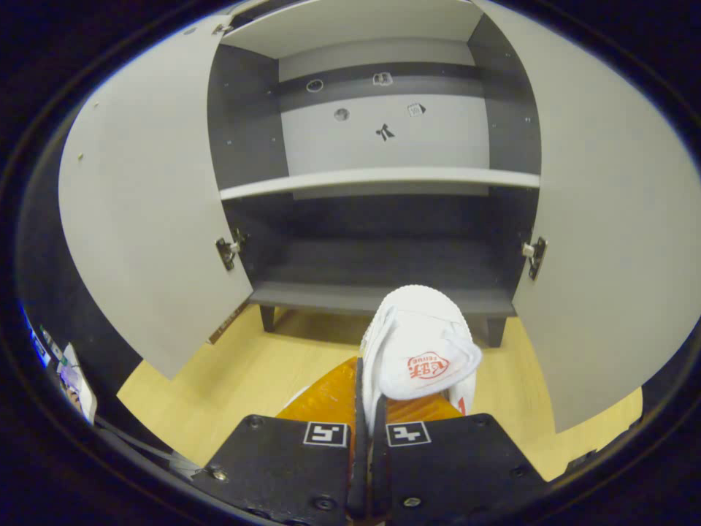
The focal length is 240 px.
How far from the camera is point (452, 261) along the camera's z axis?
42.4 cm

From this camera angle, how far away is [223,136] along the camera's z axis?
301 millimetres

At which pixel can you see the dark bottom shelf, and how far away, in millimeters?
[364, 296], 364 millimeters

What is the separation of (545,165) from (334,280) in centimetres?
38.4

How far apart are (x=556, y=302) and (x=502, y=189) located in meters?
0.287

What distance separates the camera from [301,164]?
1.738 feet

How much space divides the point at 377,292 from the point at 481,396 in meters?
0.262

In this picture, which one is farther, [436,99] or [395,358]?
[436,99]

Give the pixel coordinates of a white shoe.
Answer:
(418, 344)

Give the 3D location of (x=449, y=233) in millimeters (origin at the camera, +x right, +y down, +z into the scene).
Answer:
(240, -83, 532)

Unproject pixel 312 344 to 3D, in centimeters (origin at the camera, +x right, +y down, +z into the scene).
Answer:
(-7.6, 17.9, 43.0)

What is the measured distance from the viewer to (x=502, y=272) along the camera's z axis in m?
0.359

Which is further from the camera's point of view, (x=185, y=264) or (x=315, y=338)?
(x=315, y=338)

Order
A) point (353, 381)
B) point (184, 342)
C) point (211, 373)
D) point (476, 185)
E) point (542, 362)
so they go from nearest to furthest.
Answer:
point (353, 381), point (542, 362), point (184, 342), point (211, 373), point (476, 185)

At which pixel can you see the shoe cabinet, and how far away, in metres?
(377, 176), 0.247 metres

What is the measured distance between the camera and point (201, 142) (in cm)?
25.4

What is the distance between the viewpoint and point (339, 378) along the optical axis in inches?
4.58

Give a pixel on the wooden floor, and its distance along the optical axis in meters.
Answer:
(238, 380), 0.350 meters

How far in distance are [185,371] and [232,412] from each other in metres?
0.174

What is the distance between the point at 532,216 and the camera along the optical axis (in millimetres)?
232

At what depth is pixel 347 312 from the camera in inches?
13.50
